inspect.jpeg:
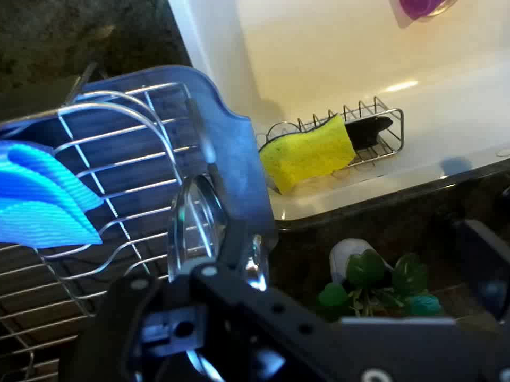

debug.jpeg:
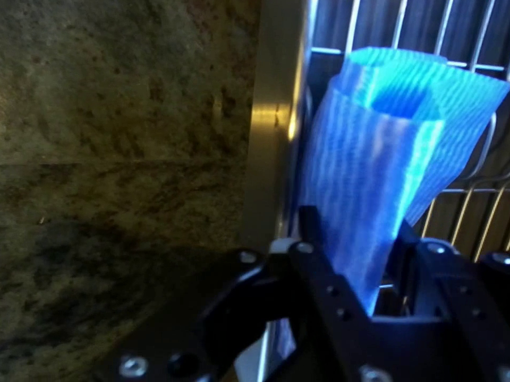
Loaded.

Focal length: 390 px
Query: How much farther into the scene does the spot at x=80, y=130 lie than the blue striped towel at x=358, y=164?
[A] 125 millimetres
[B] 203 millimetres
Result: A
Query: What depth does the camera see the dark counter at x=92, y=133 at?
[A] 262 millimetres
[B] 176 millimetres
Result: A
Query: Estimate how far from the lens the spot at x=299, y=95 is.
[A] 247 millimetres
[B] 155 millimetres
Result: B
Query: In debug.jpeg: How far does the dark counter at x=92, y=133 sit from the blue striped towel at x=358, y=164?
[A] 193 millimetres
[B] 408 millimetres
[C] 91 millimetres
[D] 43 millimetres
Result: A
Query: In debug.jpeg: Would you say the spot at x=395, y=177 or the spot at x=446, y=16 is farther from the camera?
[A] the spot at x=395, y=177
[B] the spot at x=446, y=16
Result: B
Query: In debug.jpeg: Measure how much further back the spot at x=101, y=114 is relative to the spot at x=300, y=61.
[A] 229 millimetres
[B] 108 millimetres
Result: B
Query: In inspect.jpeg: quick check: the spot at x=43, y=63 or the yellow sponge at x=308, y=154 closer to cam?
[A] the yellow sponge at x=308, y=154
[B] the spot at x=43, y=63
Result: B
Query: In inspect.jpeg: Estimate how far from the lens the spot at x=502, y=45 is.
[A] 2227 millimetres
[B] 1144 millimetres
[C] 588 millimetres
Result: C
